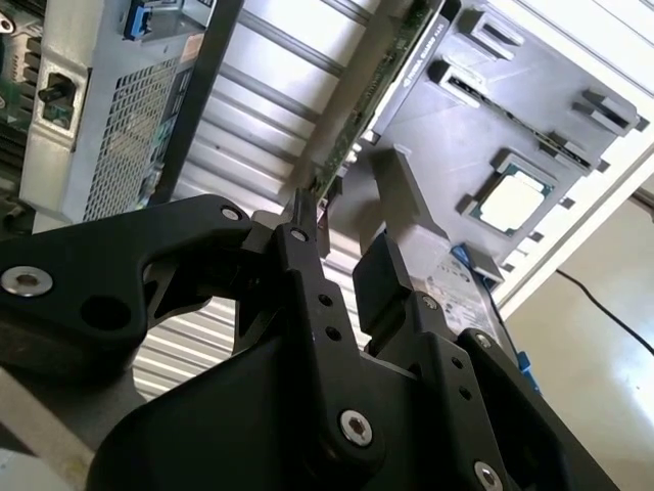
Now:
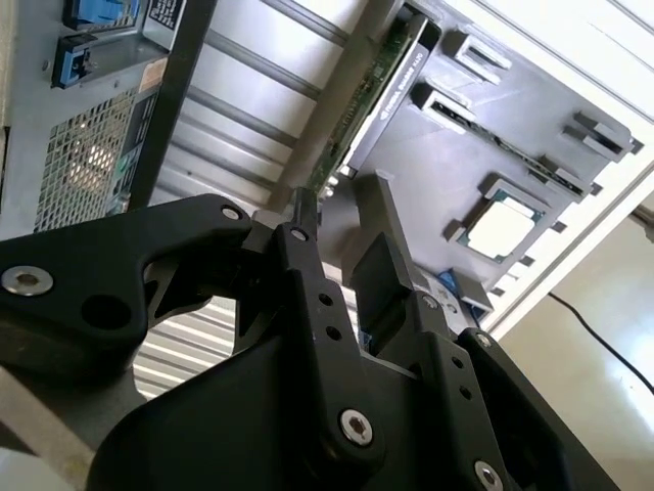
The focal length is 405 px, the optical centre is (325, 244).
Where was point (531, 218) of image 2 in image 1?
[541, 192]
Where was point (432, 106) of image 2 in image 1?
[449, 81]
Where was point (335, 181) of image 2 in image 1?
[360, 147]
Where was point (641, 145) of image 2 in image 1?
[646, 122]
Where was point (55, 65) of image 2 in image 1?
[128, 19]
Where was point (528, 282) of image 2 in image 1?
[537, 259]
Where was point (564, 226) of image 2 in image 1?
[572, 202]
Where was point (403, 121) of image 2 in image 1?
[420, 96]
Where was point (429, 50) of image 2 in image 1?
[449, 22]
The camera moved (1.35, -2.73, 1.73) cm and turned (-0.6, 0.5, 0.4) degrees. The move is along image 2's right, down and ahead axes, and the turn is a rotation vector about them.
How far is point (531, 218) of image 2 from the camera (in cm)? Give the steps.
Match in image 1: (541, 192)
Lens distortion: small
Corrected for the turn = (541, 192) rotated by (0.6, -0.5, -0.4) degrees = (536, 186)
Disparity in y = 186 - 218 = -32 px
Pixels from centre = 186 - 244 = -58 px
Depth = (focal length * move down - pixels from centre * move ahead) / disparity = (405 * (-2.73) - (-58) * 1.73) / (-32) = (-1105.65 - (-100.34)) / (-32) = -1005.31 / (-32) = 31.4 cm
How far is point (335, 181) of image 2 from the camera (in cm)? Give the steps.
Match in image 1: (360, 147)
Lens distortion: small
Corrected for the turn = (360, 147) rotated by (0.6, -0.5, -0.4) degrees = (356, 142)
Disparity in y = 142 - 181 = -39 px
Pixels from centre = 142 - 244 = -102 px
Depth = (focal length * move down - pixels from centre * move ahead) / disparity = (405 * (-2.73) - (-102) * 1.73) / (-39) = (-1105.65 - (-176.46)) / (-39) = -929.19 / (-39) = 23.8 cm
